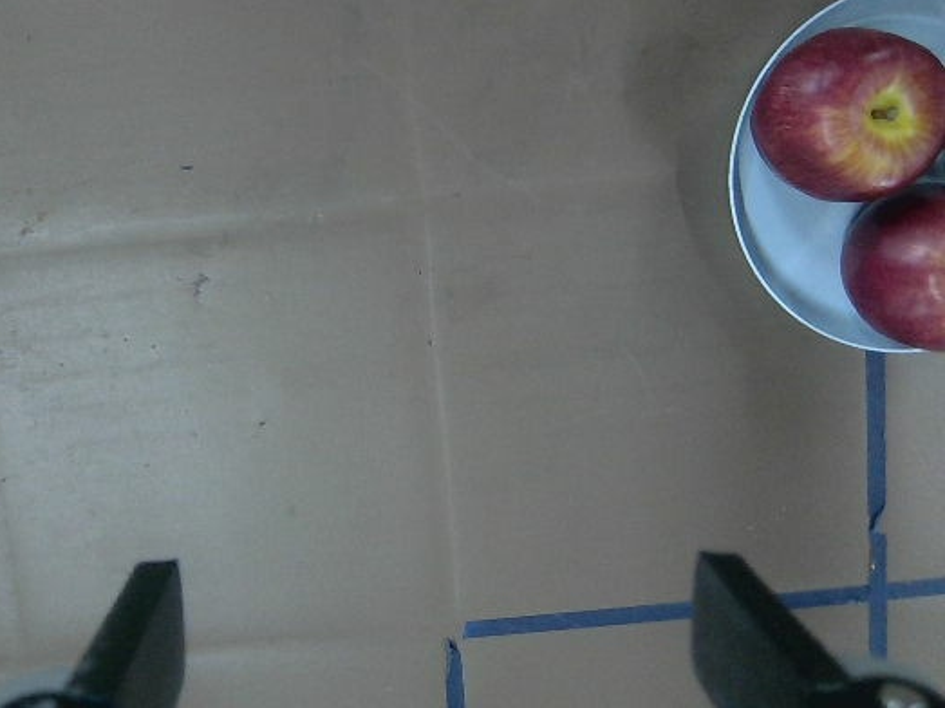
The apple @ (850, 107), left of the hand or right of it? right
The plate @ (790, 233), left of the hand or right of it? right
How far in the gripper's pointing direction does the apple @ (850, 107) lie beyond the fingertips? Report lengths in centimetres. 21.2
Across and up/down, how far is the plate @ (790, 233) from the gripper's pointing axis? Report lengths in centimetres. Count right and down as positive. (20.1, -5.2)
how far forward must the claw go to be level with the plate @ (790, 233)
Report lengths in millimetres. 278
